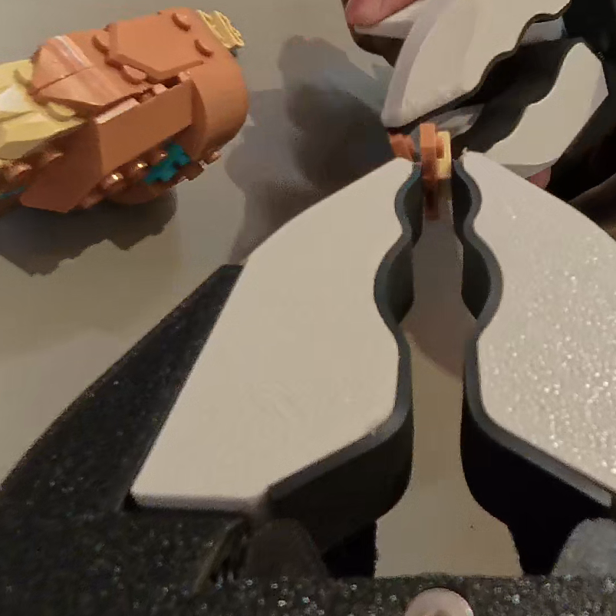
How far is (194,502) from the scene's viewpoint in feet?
0.235

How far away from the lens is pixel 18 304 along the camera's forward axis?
154 millimetres

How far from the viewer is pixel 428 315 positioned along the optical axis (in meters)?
0.260

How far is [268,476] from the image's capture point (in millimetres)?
72

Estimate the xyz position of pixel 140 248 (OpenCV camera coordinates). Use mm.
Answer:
(-42, -18, 180)

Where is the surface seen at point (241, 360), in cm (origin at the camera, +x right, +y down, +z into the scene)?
(-0.7, 0.6, 8.5)

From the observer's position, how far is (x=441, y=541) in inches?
8.11

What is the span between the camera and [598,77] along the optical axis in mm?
190

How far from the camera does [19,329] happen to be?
0.498ft

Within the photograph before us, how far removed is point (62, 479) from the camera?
76 millimetres

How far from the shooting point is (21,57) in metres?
0.183
